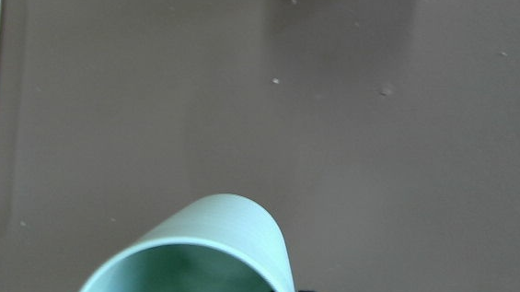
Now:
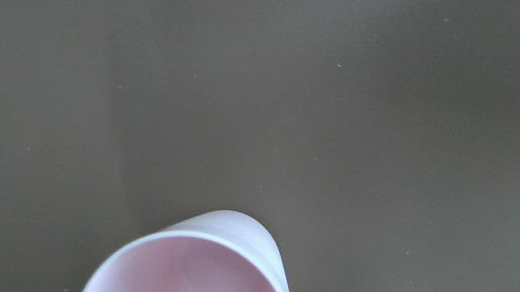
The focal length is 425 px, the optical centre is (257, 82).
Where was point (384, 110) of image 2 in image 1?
out of view
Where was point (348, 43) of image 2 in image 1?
out of view
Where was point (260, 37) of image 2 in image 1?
out of view
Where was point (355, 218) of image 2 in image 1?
out of view
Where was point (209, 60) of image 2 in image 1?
out of view
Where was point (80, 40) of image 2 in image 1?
out of view
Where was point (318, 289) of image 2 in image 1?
out of view
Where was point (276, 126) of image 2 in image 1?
out of view
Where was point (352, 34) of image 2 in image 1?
out of view
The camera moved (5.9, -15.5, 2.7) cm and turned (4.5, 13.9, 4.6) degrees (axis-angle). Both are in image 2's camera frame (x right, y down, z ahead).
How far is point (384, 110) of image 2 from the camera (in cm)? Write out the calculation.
Same point in image 1: out of view, so can't triangulate
Estimated depth ≈ 21.9 cm
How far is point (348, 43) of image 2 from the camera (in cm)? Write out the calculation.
Same point in image 1: out of view, so can't triangulate
Estimated depth ≈ 22.4 cm
